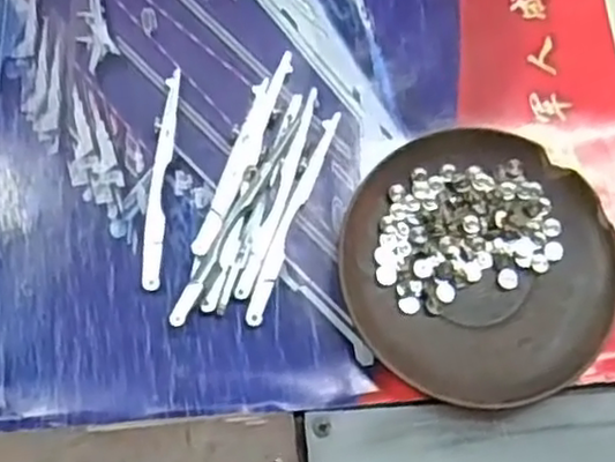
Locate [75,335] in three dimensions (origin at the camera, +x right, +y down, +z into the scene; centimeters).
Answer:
(-9.8, 4.4, 32.3)

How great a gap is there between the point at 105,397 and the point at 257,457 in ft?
0.238

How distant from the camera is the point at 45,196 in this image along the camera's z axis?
1.115 ft

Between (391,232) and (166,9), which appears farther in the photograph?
(166,9)

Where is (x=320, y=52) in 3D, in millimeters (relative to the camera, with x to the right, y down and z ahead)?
(6, -84, 365)

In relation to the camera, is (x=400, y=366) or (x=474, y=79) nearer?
(x=400, y=366)

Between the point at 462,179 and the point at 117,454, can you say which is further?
the point at 462,179

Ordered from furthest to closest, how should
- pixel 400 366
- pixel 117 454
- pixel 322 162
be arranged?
pixel 322 162 > pixel 400 366 > pixel 117 454

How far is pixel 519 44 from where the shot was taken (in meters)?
0.373

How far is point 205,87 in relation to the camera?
0.357 metres

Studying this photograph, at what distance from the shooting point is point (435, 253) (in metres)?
0.330

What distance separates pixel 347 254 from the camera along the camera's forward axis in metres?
0.323

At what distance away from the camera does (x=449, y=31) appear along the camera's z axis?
0.373 metres

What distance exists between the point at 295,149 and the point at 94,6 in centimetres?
12.2

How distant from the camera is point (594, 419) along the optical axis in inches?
12.47

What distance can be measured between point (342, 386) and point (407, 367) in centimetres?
2.9

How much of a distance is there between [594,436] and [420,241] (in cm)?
10.5

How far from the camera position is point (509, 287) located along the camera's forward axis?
1.085 ft

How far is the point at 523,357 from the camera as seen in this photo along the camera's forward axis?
0.318m

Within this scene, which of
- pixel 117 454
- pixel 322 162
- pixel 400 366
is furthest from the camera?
pixel 322 162

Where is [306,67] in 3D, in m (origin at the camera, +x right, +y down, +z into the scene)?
(-0.001, -0.077, 0.361)

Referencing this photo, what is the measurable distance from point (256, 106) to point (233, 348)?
0.357 feet

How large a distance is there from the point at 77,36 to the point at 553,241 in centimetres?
23.7
